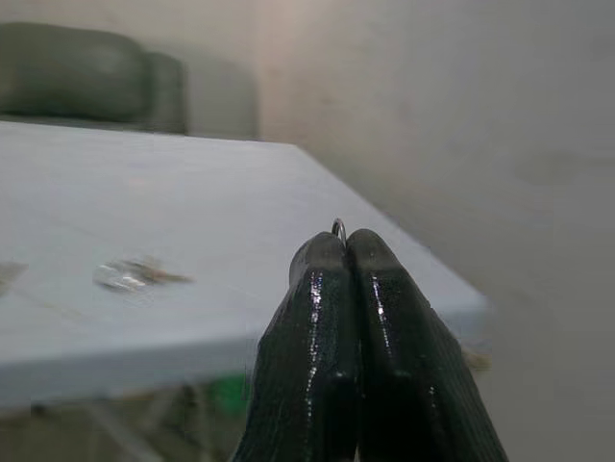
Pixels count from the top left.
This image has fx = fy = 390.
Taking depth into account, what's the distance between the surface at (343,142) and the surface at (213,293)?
About 28.8 inches.
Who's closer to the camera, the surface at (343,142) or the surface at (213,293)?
The surface at (213,293).
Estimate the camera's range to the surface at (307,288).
About 2.7 inches.
